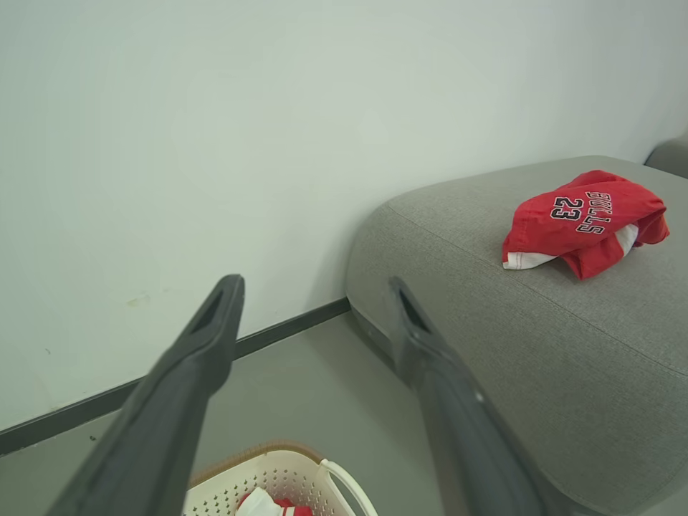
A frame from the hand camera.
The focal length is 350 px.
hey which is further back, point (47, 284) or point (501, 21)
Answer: point (501, 21)
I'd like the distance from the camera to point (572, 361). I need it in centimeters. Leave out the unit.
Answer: 42.1
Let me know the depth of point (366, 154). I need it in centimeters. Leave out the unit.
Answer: 62.4
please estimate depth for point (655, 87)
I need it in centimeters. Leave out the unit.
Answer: 134.8
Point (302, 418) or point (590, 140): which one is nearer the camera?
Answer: point (302, 418)
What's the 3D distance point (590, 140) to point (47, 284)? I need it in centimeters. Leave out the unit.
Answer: 152.0
